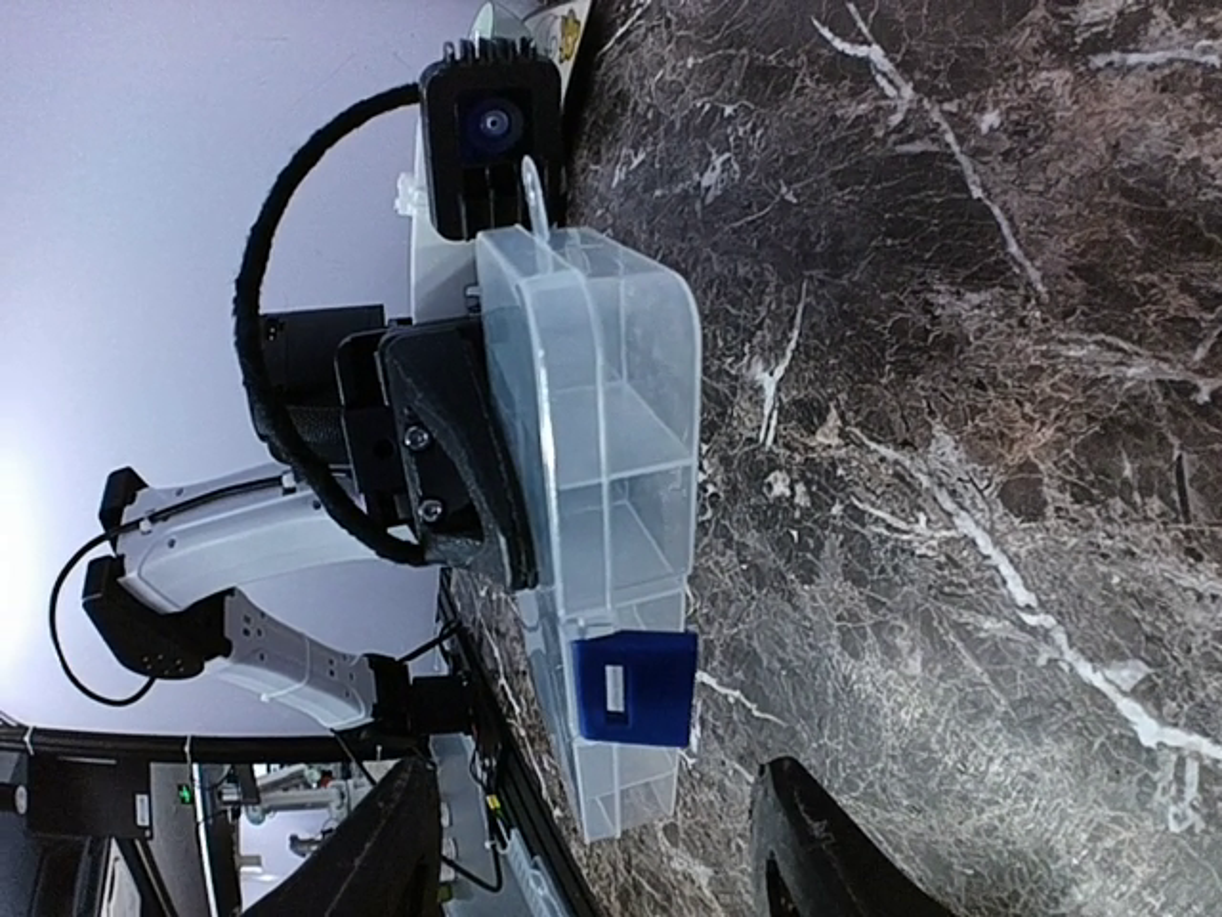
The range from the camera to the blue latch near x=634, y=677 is 9.8 cm.
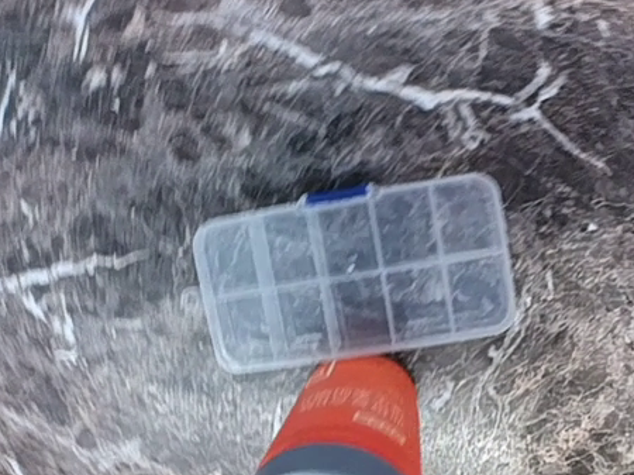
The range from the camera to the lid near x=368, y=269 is 19.3 cm.
